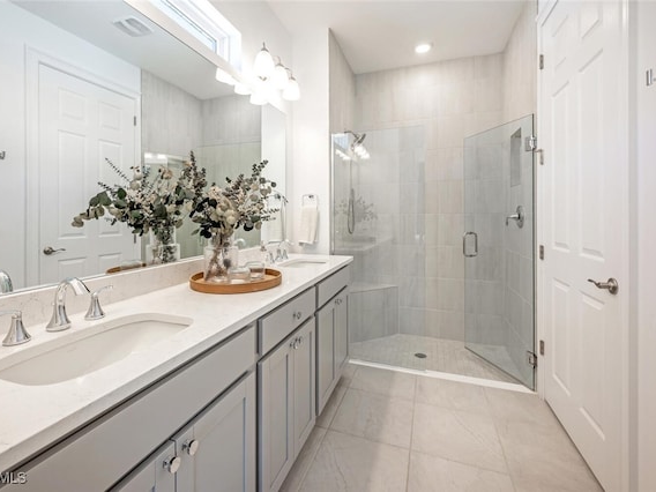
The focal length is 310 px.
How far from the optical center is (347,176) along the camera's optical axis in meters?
2.84

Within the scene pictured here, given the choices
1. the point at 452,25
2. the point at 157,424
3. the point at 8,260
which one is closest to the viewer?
the point at 157,424

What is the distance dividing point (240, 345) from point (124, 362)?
1.20 feet

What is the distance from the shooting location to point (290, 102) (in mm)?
2628

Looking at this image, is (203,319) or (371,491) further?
(371,491)

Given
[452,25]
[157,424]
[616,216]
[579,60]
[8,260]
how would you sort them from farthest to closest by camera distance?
[452,25] > [579,60] > [616,216] > [8,260] > [157,424]

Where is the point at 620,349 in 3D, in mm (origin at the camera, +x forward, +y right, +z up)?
(1275, 1149, -407)

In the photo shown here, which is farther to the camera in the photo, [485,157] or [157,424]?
[485,157]

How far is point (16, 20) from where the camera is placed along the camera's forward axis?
88 cm

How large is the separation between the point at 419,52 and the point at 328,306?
2.62m

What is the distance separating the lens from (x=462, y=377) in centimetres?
242

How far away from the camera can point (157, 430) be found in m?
0.68

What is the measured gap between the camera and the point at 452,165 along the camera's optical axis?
3.16 metres

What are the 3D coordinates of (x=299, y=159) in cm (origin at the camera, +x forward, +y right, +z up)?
(267, -25, 74)

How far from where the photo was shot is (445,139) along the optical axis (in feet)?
10.5

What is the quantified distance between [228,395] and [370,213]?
2303 millimetres

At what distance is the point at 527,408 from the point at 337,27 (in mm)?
3111

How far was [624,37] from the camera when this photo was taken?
4.01 feet

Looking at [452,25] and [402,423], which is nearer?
[402,423]

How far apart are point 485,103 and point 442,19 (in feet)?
3.07

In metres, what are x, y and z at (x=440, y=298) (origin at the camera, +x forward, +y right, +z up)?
(3.22, 1.14, -0.53)

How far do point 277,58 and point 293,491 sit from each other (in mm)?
2686

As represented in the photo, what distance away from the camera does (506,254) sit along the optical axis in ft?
8.77
